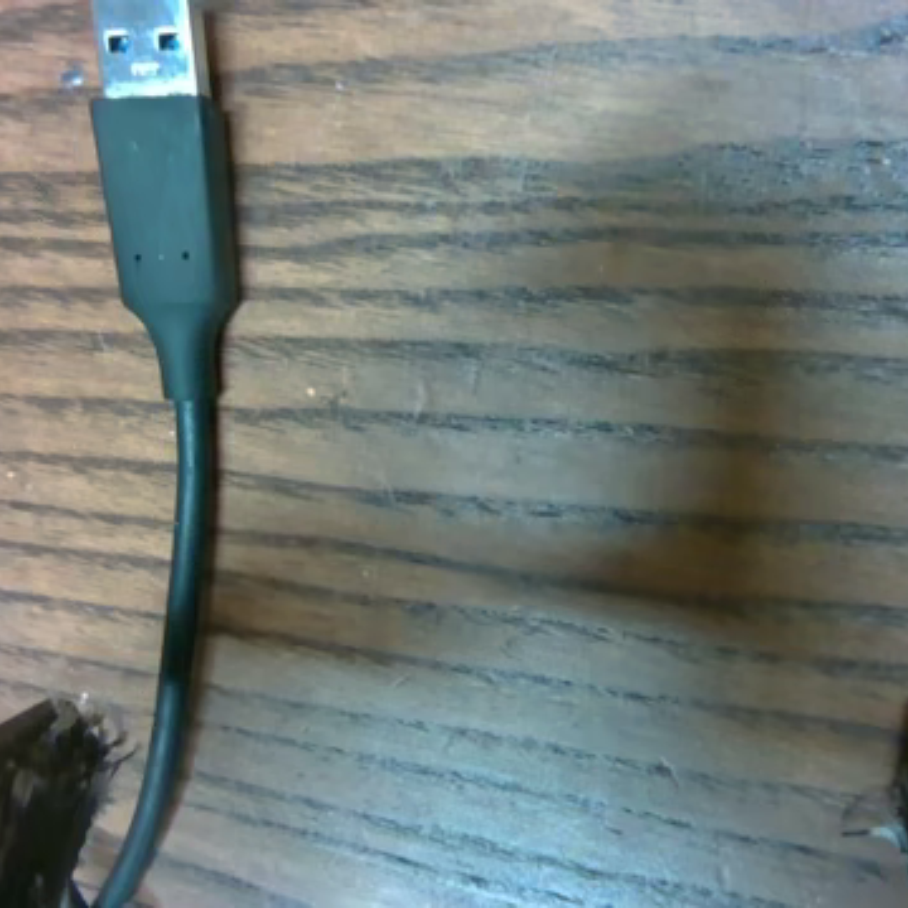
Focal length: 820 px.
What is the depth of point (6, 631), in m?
0.12
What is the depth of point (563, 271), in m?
0.10
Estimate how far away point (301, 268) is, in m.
0.10
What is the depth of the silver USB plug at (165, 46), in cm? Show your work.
Physical size ≈ 1.2 cm
Edge pixels: (99, 50), (204, 45)
Apparent size = √((204 - 99)² + (50 - 45)²) = 105 px
Distance from the camera = focal length · physical size / apparent size = 820 · 1.2 / 105 = 9.4 cm
